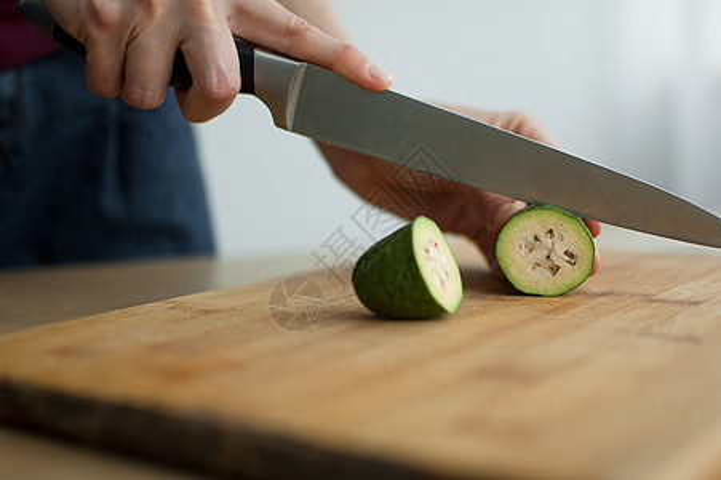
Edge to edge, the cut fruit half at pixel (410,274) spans 4.3 centimetres.
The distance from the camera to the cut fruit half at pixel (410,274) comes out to 49.9 centimetres.
